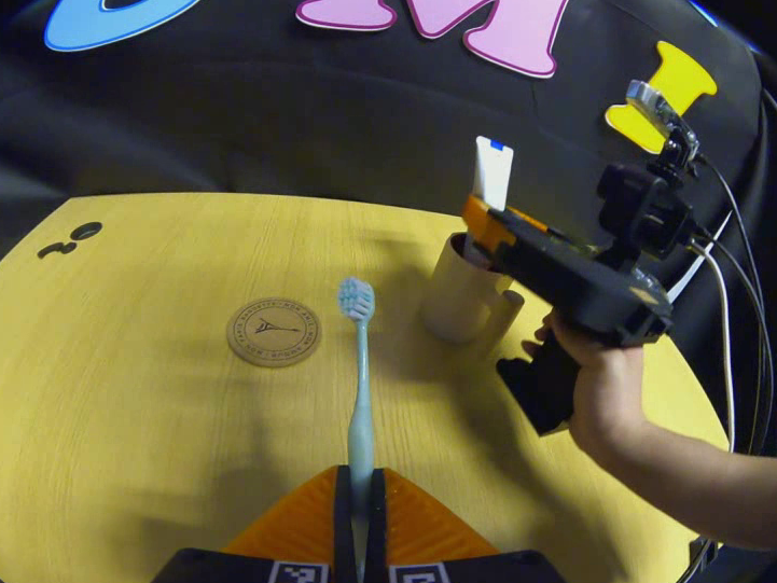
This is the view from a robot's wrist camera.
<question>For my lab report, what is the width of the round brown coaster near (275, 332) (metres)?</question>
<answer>0.086 m.</answer>
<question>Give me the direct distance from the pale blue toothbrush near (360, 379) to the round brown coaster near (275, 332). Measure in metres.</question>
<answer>0.175 m.</answer>
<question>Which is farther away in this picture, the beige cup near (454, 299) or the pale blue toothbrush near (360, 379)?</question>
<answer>The beige cup.</answer>
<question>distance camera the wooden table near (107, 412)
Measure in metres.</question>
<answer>0.207 m.</answer>
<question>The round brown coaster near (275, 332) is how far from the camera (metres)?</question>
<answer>0.310 m.</answer>
